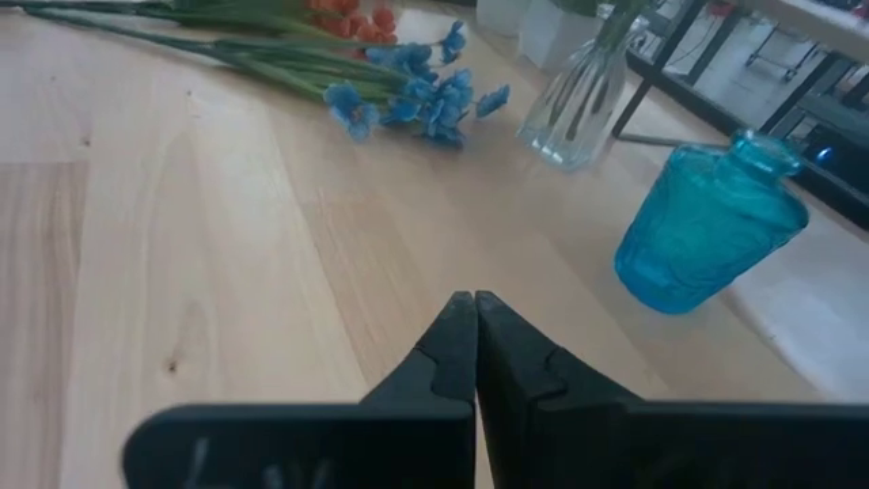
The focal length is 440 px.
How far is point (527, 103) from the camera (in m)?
0.423
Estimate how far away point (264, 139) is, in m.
0.268
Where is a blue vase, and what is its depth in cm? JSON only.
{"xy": [720, 215], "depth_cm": 21.3}
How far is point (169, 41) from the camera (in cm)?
31.1
